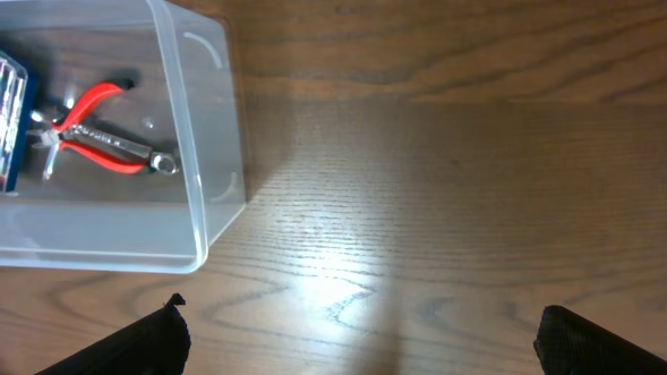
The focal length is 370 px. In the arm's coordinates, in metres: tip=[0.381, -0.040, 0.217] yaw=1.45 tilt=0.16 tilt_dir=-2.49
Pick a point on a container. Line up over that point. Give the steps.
Container: at (99, 220)
Where the gripper would land: (391, 160)
Gap right in the image ≈ -0.279 m
Gap up in the image ≈ -0.062 m
Image right, in the arm's axes = (cos(yaw), sin(yaw)) = (cos(1.45), sin(1.45)) = (0.121, 0.993)
Image up, in the arm's axes = (-sin(yaw), cos(yaw)) = (-0.993, 0.121)
Move = gap right · image right + gap up · image up = -0.279 · (0.121, 0.993) + (-0.062) · (-0.993, 0.121) = (0.028, -0.285) m
Goal = tip + move = (0.381, -0.040) + (0.028, -0.285) = (0.409, -0.325) m
Distance to move = √(0.028² + (-0.285)²) = 0.286 m
Lined up before moving (within 0.02 m)? 0.286 ≥ 0.02, so no
